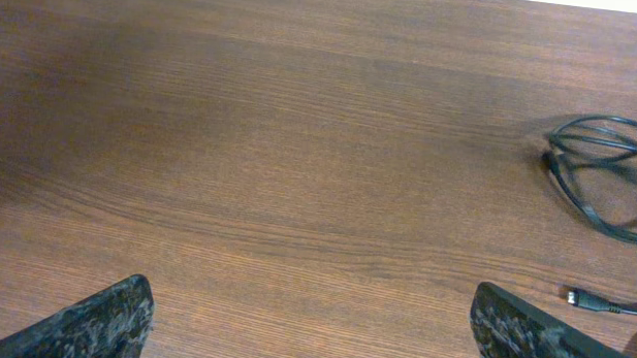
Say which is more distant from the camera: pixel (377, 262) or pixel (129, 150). Pixel (129, 150) is the more distant one.
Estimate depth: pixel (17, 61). 44.7 centimetres from the camera.
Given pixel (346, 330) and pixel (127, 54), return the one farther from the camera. It would be pixel (127, 54).
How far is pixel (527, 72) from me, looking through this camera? About 42.8 centimetres from the camera.
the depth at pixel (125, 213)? Maybe 36.1 centimetres.
